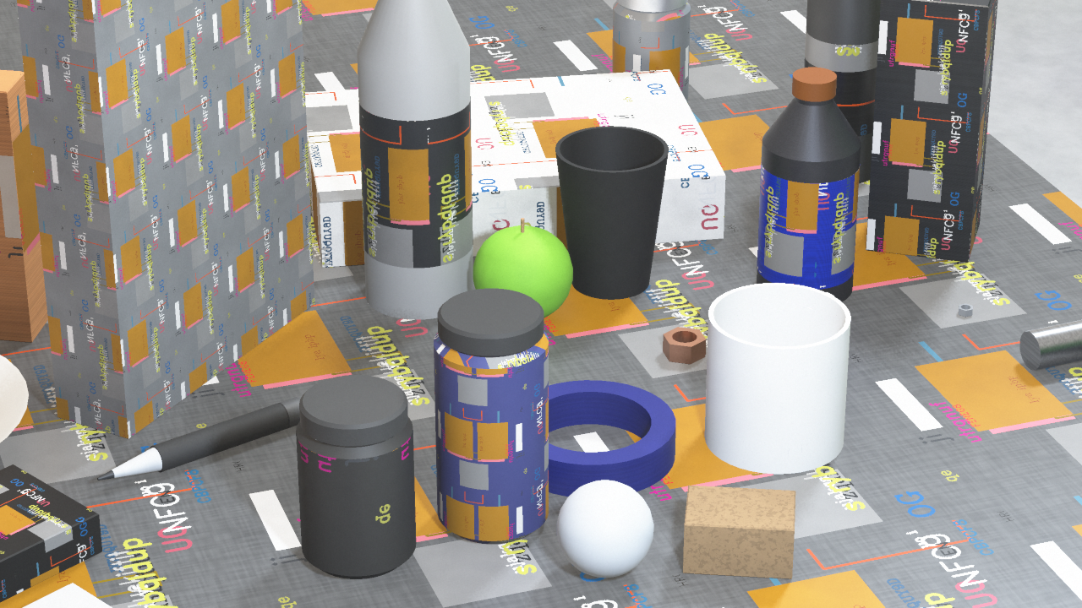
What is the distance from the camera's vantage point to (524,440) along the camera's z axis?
61.92 inches

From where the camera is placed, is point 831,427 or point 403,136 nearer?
point 831,427

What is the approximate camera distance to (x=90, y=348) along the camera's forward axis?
5.575 feet

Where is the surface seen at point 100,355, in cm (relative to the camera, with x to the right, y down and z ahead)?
(-27.8, 3.3, 169.7)

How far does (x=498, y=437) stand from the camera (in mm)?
1565

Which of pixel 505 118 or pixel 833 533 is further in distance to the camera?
pixel 505 118

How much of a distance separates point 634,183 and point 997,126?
7.772ft

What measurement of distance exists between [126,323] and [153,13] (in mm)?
197

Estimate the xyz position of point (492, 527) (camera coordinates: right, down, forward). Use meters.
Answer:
(-0.029, 0.133, 1.593)

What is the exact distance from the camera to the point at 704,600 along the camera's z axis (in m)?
1.55

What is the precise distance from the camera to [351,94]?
2.08 meters

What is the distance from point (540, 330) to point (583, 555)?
0.433 feet

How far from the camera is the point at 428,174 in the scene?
1.81 meters

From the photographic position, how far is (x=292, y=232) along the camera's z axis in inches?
72.18

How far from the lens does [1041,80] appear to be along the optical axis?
427.2cm

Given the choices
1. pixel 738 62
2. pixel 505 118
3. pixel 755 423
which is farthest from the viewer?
pixel 738 62

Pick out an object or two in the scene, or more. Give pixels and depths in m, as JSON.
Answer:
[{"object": "mug", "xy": [777, 385], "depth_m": 1.648}, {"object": "marker", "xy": [211, 440], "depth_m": 1.689}]

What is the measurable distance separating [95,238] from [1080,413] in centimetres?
64.0
